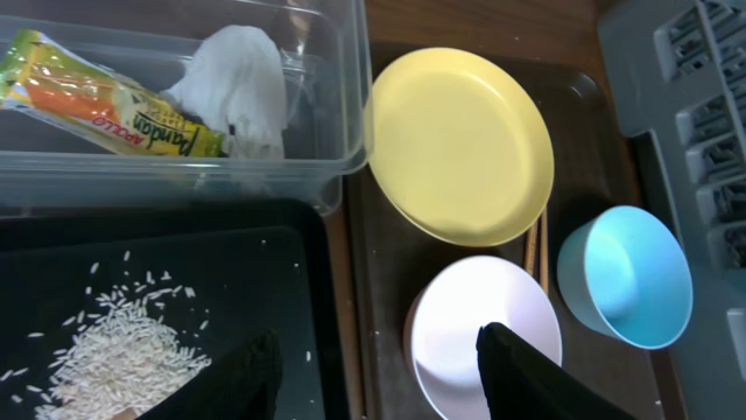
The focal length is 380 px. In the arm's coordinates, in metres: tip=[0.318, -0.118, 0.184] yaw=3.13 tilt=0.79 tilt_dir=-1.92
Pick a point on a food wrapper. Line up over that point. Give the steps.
Food wrapper: pixel (63, 89)
Where the gripper would land: (288, 328)
Offset right in the picture ≈ -0.153 m
Offset up in the picture ≈ 0.141 m
Picture right, in the arm's axes = (cos(yaw), sin(yaw)) = (cos(3.13), sin(3.13)) = (-1.000, 0.012)
Picture up, in the arm's axes = (-sin(yaw), cos(yaw)) = (-0.012, -1.000)
Move = offset right × picture right + offset up × picture up = -0.153 × (-1.000, 0.012) + 0.141 × (-0.012, -1.000) = (0.151, -0.143) m
New position = tip + move = (0.318, -0.118) + (0.151, -0.143) = (0.469, -0.261) m
Distance to move = √(0.151² + (-0.143)²) = 0.208 m
Lined up to begin with (within 0.02 m)? 0.208 ≥ 0.02, so no
